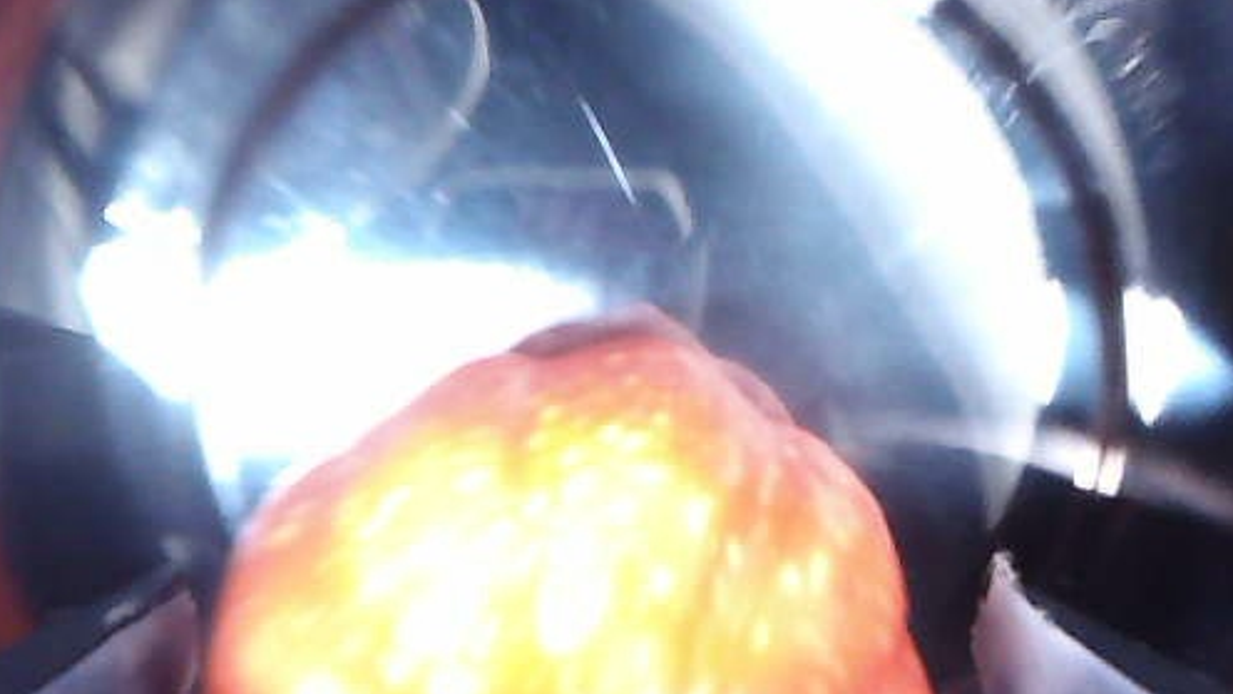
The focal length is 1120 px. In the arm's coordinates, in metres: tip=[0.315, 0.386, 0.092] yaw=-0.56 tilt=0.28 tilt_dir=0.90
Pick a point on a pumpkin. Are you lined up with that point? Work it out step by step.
Pumpkin: pixel (570, 638)
Spot straight below the gripper: (588, 598)
Offset right in the picture ≈ -0.003 m
Offset up in the picture ≈ 0.007 m, ignoring height (the point only appears below the landing spot because of the viewpoint)
Picture right, in the arm's axes = (cos(yaw), sin(yaw)) = (cos(-0.56), sin(-0.56)) = (0.847, -0.531)
Picture up, in the arm's axes = (-sin(yaw), cos(yaw)) = (0.531, 0.847)
Move = offset right × picture right + offset up × picture up = -0.003 × (0.847, -0.531) + 0.007 × (0.531, 0.847) = (0.001, 0.008) m
Goal = tip + move = (0.315, 0.386) + (0.001, 0.008) = (0.316, 0.394) m
Length of the move = √(0.001² + 0.008²) = 0.008 m
Lined up (within 0.02 m)? 0.008 < 0.02, so yes
